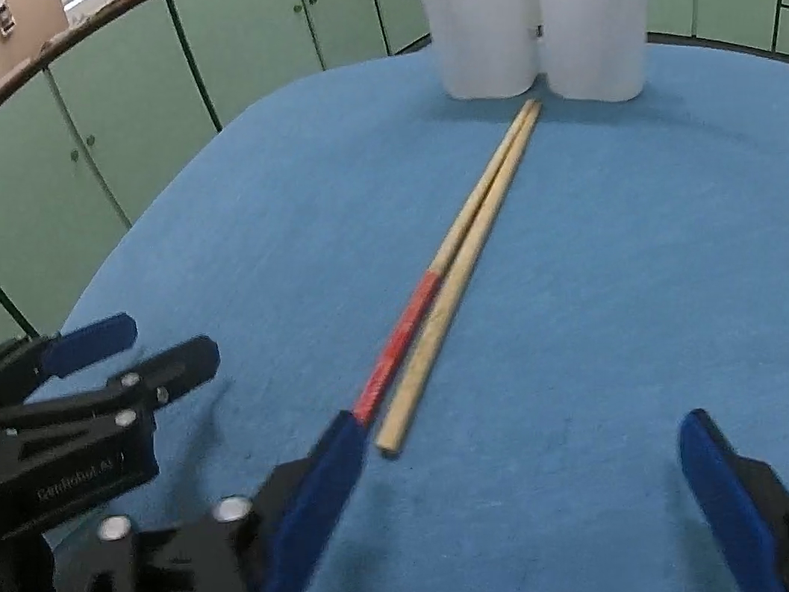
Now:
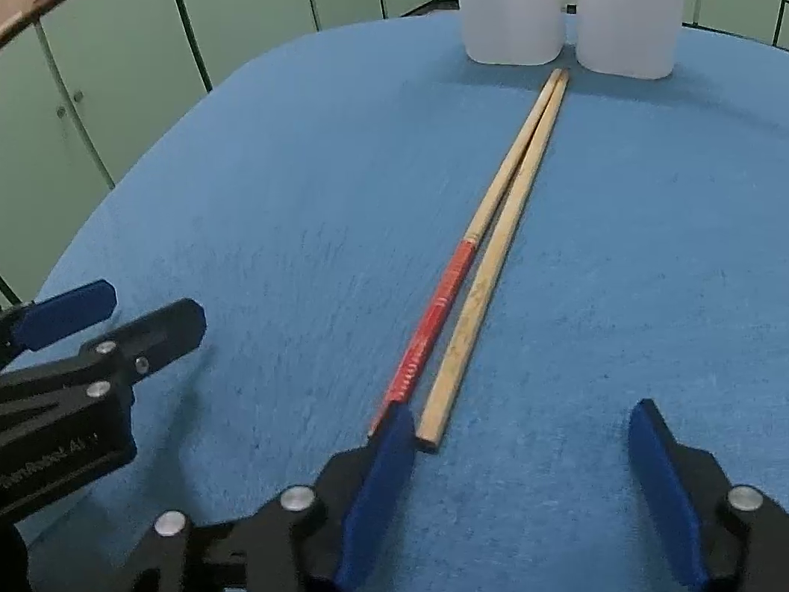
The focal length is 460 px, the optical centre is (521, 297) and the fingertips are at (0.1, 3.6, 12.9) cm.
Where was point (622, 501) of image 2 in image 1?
[562, 502]
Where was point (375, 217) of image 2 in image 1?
[354, 253]
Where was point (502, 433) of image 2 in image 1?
[455, 441]
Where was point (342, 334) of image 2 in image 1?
[323, 357]
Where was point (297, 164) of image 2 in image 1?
[288, 206]
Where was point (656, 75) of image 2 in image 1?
[626, 97]
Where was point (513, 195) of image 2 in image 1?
[477, 226]
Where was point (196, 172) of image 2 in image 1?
[201, 216]
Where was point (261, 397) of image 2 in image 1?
[254, 415]
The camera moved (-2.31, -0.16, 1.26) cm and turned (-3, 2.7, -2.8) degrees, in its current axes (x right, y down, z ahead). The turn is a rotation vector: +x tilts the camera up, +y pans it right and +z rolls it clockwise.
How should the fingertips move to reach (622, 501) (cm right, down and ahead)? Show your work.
Match in image 1: (562, 502)
Lens distortion: significant, but it mostly cancels in the depth
Corrected for the turn = (562, 502) rotated by (3, -2.7, 2.8) degrees = (530, 474)
Disparity in x = 530 − 622 = -92 px
Pixels from centre = 530 − 521 = 9 px
Depth = (focal length × move right − pixels from centre × move ahead) / disparity = (460 × (-2.31) − 9 × 1.26) / (-92) = (-1062.6 − 11.34) / (-92) = -1073.94 / (-92) = 11.7 cm
Right of the camera ≈ 2.8 cm
Down from the camera ≈ 5.6 cm
From the fingertips = (right, down, depth) − fingertips = (2.8, 5.6, 11.7) − (0.1, 3.6, 12.9) = (2.7, 2.0, -1.2) cm
If I closed now, would that point be between the fingertips? maybe
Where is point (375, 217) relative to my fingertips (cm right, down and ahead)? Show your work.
Match in image 1: (354, 253)
Lens distortion: small
Corrected for the turn = (354, 253) rotated by (3, -2.7, 2.8) degrees = (331, 219)
Disparity in x = 331 − 375 = -44 px
Pixels from centre = 331 − 521 = -190 px
Depth = (focal length × move right − pixels from centre × move ahead) / disparity = (460 × (-2.31) − (-190) × 1.26) / (-44) = (-1062.6 − (-239.4)) / (-44) = -823.2 / (-44) = 18.7 cm
Right of the camera ≈ -6.2 cm
Down from the camera ≈ -3.4 cm
From the fingertips = (right, down, depth) − fingertips = (-6.2, -3.4, 18.7) − (0.1, 3.6, 12.9) = (-6.3, -7.0, 5.8) cm
If I closed now, would that point be between the fingertips? no
